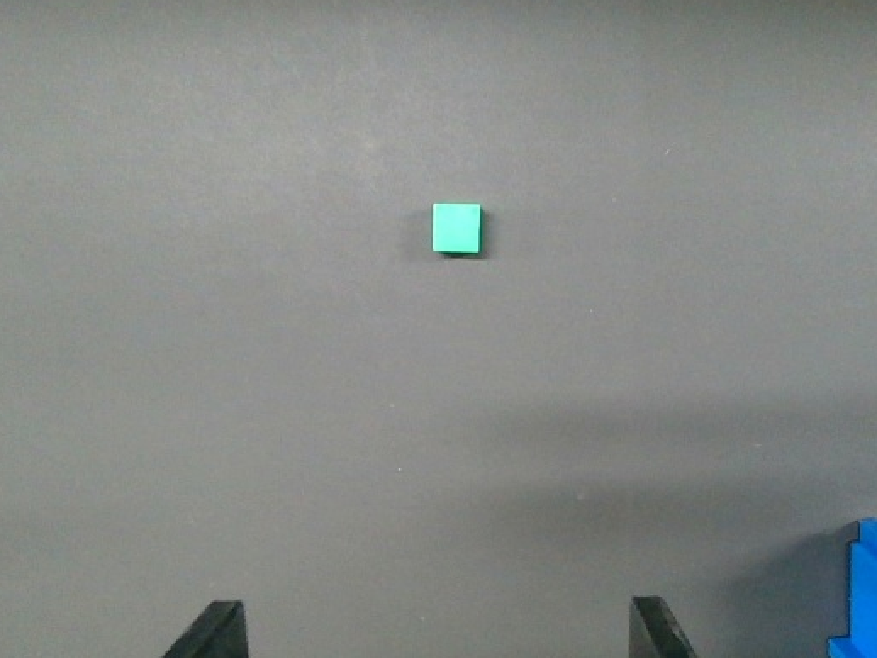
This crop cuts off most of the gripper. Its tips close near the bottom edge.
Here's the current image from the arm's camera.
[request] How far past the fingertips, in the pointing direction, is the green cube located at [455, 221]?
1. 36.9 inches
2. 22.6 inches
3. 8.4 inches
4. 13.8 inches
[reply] 4
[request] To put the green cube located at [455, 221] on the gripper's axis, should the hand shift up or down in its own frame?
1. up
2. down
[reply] 1
